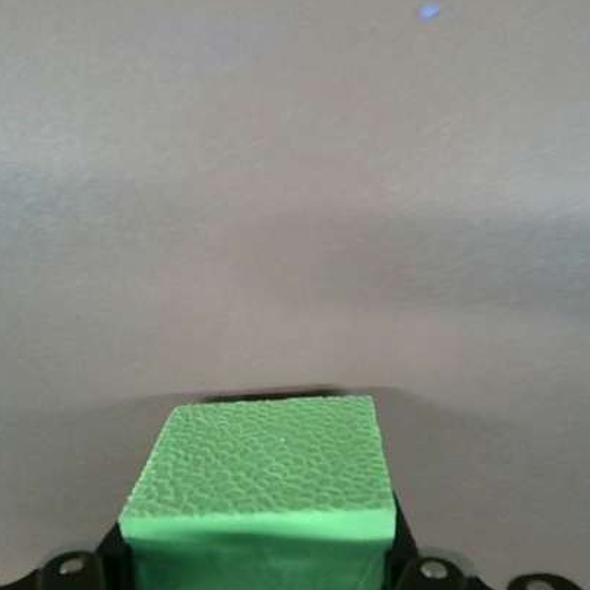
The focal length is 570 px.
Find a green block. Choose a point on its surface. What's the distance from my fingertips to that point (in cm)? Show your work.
Where the fingertips would meet: pixel (267, 532), depth ≈ 16.4 cm
Green block: pixel (258, 520), depth ≈ 11.8 cm
Forward = object depth - fingertip depth = 11.8 - 16.4 = -4.6 cm
Right of the fingertips ≈ 0.1 cm
Down from the fingertips ≈ -2.0 cm
Total distance = √(forward² + right² + down²) = √((-4.6)² + 0.1² + (-2.0)²) = 5.0 cm
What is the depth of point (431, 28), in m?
0.17
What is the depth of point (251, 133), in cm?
17.4
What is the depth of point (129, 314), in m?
0.18
